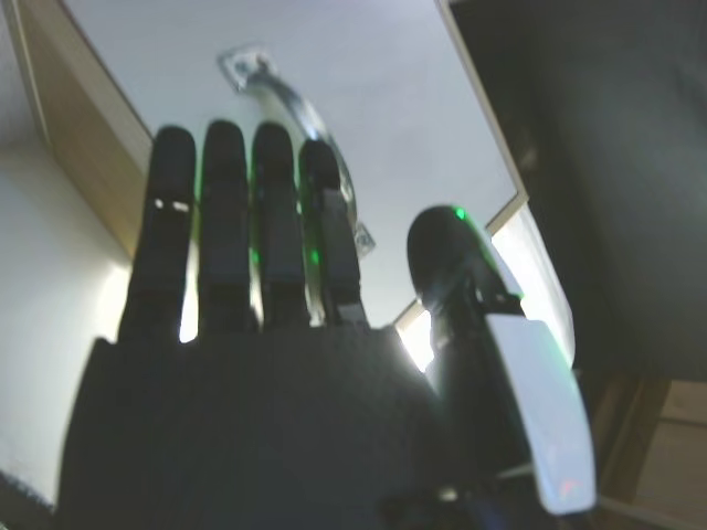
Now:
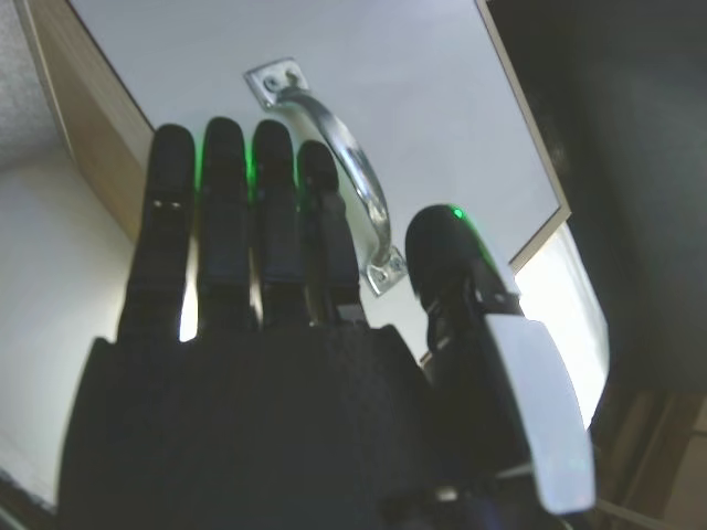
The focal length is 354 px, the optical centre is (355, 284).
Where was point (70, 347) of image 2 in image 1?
[47, 331]
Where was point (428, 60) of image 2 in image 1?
[391, 53]
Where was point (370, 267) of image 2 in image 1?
hidden
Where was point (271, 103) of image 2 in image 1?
[241, 86]
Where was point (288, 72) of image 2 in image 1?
[259, 58]
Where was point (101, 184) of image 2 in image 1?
[78, 169]
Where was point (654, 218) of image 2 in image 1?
[614, 210]
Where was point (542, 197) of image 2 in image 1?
[502, 184]
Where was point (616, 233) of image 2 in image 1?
[580, 225]
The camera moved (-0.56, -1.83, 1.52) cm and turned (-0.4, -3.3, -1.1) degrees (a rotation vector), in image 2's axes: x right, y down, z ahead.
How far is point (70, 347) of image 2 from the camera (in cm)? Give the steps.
Same point in image 1: (47, 331)
Lens distortion: too large to triangulate
Depth ~ 27.0 cm
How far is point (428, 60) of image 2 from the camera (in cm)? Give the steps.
Same point in image 1: (391, 53)
Lens distortion: small
With the camera's turn undone = (391, 53) rotated by (0.4, 3.3, 1.1) degrees = (416, 49)
Parallax in x = 416 - 428 = -12 px
Pixels from centre = 416 - 355 = 61 px
Depth = (focal length * move right - pixels from centre * move ahead) / parallax = (354 * (-0.56) - 61 * 1.52) / (-12) = (-198.24 - 92.72) / (-12) = -290.96 / (-12) = 24.2 cm
